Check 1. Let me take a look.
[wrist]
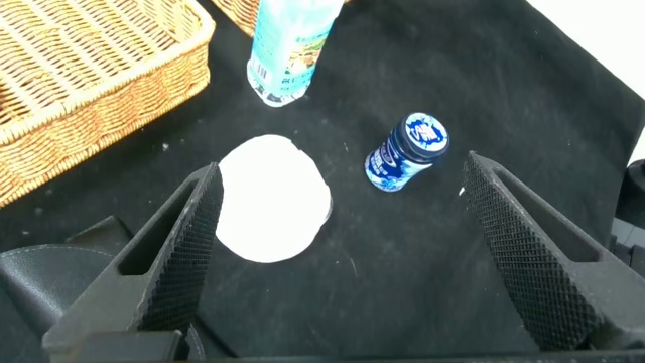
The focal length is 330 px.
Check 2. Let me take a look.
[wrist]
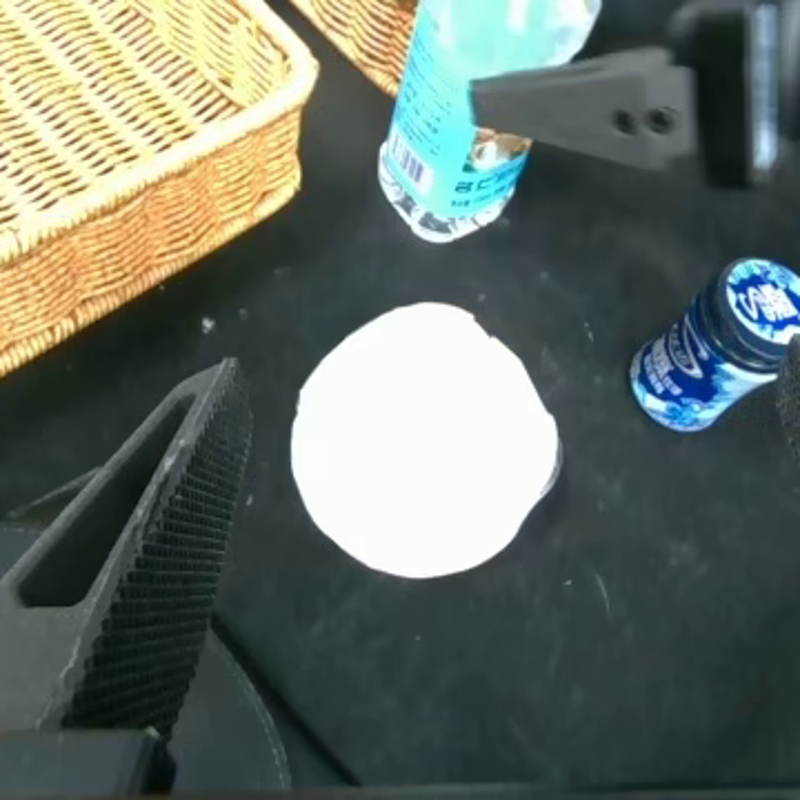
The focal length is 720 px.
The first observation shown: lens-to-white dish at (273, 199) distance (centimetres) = 27.2
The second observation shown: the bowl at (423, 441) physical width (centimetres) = 10.3
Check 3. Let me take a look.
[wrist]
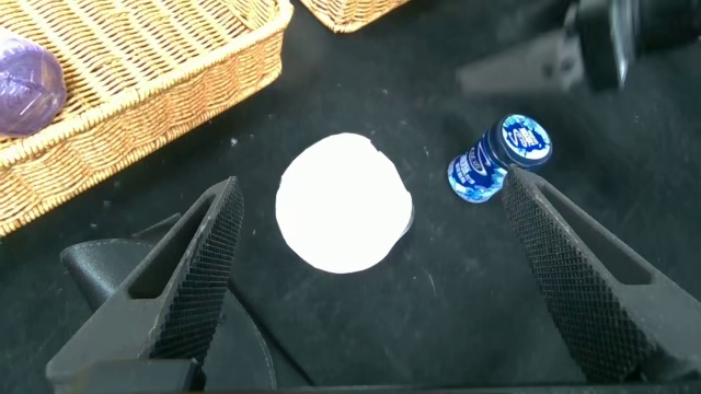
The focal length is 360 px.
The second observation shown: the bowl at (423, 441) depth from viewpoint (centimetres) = 27.8
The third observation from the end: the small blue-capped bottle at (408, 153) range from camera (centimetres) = 28.2
